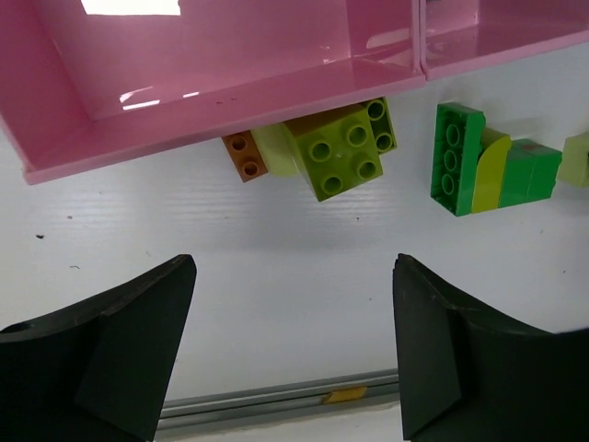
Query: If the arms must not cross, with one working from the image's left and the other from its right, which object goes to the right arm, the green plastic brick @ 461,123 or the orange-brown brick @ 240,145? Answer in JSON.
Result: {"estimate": "the green plastic brick"}
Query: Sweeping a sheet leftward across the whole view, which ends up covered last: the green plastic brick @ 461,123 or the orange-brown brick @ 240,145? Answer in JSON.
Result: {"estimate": "the orange-brown brick"}
